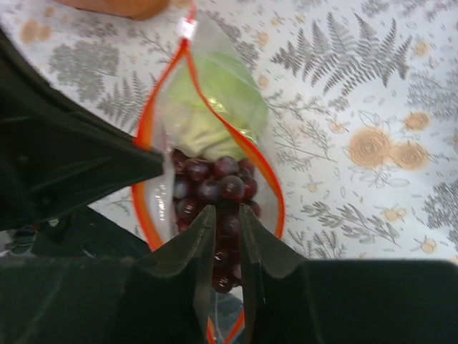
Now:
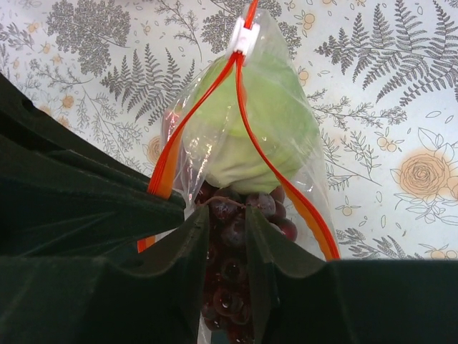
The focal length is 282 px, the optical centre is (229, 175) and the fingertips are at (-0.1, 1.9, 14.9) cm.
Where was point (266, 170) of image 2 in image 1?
[226, 136]
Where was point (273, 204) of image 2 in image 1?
[236, 164]
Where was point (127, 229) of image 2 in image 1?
[120, 175]
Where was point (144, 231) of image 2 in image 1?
[133, 177]
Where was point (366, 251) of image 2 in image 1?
[333, 220]
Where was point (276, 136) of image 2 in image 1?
[231, 108]
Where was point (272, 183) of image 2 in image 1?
[234, 149]
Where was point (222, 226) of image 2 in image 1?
[196, 184]
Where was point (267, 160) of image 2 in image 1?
[225, 124]
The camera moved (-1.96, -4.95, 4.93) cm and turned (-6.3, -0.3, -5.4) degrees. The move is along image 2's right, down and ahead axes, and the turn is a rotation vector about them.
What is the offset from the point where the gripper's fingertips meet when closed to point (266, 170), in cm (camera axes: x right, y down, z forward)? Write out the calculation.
In image 1: (226, 136)
Lens distortion: small
With the camera's turn undone = (226, 136) rotated by (6.3, 0.3, 5.4) degrees = (233, 104)
Parallax in y = 104 - 170 = -66 px
Pixels from centre = 104 - 175 = -71 px
Depth = (focal length * move down - pixels from centre * move ahead) / parallax = (282 * (-4.95) - (-71) * 4.93) / (-66) = (-1395.9 - (-350.03)) / (-66) = -1045.87 / (-66) = 15.8 cm
Right of the camera = (x - centre x) * depth / focal length = (266 - 229) * 15.8 / 282 = 2.1 cm
Down from the camera = (y - centre y) * depth / focal length = (170 - 175) * 15.8 / 282 = -0.3 cm
Offset = (right, down, depth) - fingertips = (2.1, -0.3, 15.8) - (-0.1, 1.9, 14.9) = (2.2, -2.2, 0.9) cm
Between the fingers? no
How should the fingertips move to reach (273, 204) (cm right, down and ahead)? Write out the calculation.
In image 1: (236, 164)
Lens distortion: small
With the camera's turn undone = (236, 164) rotated by (6.3, 0.3, 5.4) degrees = (240, 134)
Parallax in y = 134 - 204 = -70 px
Pixels from centre = 134 - 175 = -41 px
Depth = (focal length * move down - pixels from centre * move ahead) / parallax = (282 * (-4.95) - (-41) * 4.93) / (-70) = (-1395.9 - (-202.13)) / (-70) = -1193.77 / (-70) = 17.1 cm
Right of the camera = (x - centre x) * depth / focal length = (273 - 229) * 17.1 / 282 = 2.7 cm
Down from the camera = (y - centre y) * depth / focal length = (204 - 175) * 17.1 / 282 = 1.8 cm
Offset = (right, down, depth) - fingertips = (2.7, 1.8, 17.1) - (-0.1, 1.9, 14.9) = (2.8, -0.1, 2.2) cm
Between the fingers? no
